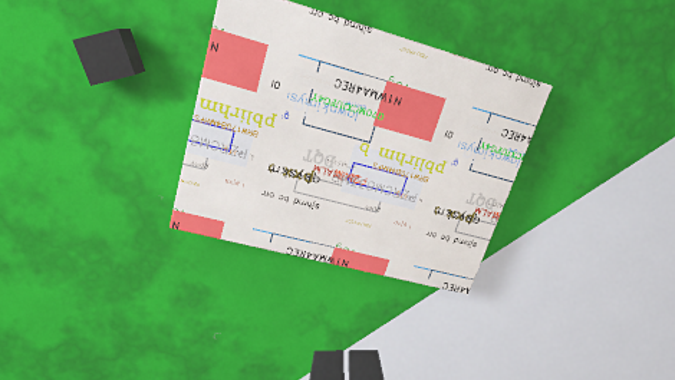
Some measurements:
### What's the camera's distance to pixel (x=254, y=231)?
13.0 inches from the camera.

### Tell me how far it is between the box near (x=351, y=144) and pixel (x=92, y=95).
roughly 6.3 inches

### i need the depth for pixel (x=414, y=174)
It's 13.1 inches away.

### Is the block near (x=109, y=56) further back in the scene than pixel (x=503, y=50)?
no

